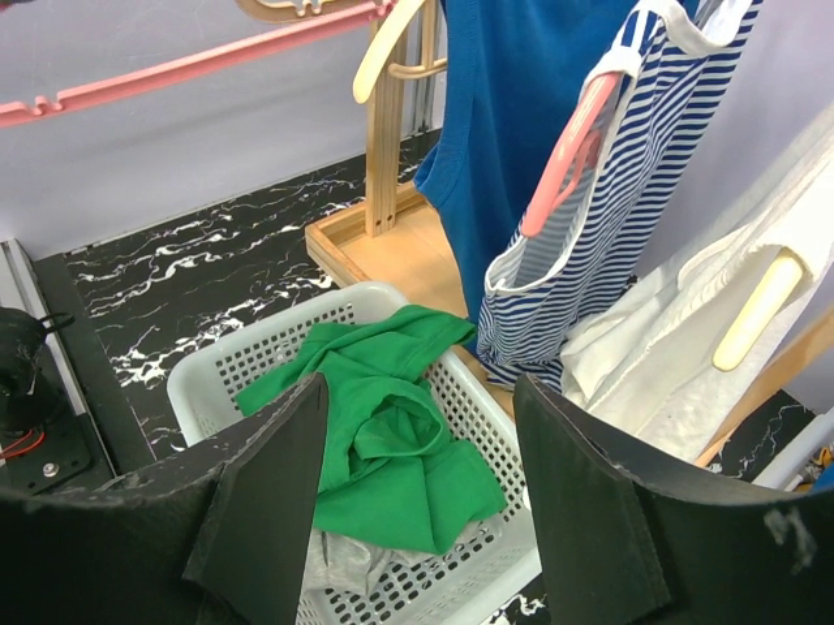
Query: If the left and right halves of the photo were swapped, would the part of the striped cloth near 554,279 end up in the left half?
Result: yes
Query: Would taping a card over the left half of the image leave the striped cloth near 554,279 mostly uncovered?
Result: yes
